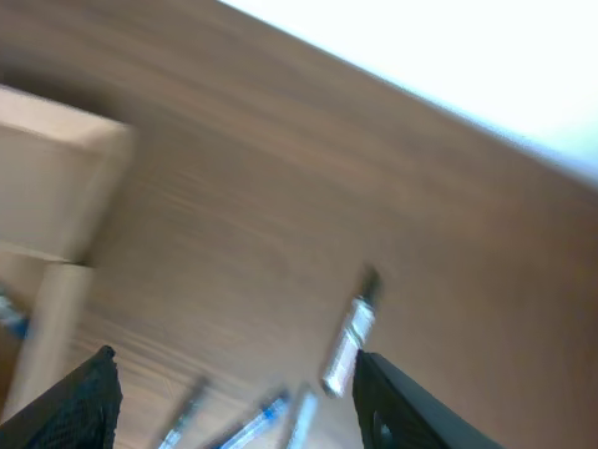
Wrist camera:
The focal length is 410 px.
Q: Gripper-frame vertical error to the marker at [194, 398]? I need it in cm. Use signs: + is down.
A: 26.2
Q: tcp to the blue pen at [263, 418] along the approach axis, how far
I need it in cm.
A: 22.5
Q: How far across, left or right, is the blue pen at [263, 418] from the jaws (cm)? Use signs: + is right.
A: 2.4
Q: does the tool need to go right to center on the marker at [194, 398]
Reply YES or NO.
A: NO
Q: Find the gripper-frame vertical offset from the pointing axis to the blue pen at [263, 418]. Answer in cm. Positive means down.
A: 28.8
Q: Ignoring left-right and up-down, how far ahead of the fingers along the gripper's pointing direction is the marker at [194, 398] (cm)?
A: 22.8
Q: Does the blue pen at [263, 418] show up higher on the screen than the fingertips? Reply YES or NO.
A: NO
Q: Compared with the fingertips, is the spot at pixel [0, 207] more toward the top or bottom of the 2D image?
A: top
